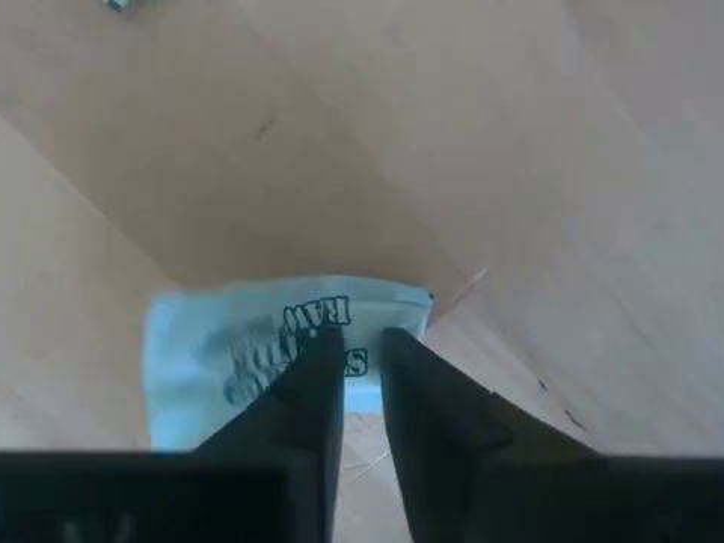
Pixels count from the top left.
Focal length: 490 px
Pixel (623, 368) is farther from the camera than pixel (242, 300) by 0.022 m.
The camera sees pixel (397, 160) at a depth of 0.099 m.
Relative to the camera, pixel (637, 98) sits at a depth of 0.102 m.
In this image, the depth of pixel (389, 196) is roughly 0.101 m.
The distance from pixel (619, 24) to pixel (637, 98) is 0.015 m.
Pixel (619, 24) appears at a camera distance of 0.096 m.
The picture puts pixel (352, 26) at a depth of 0.090 m.
